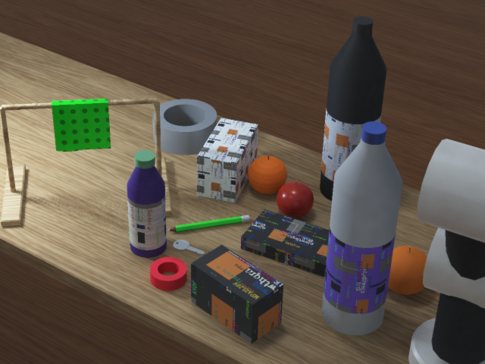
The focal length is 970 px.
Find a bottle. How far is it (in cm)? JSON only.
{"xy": [361, 236], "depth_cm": 124.2}
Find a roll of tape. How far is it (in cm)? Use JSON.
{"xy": [185, 117], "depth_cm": 177.1}
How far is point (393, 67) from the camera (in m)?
3.553
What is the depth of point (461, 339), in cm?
122.3
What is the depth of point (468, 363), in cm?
124.5
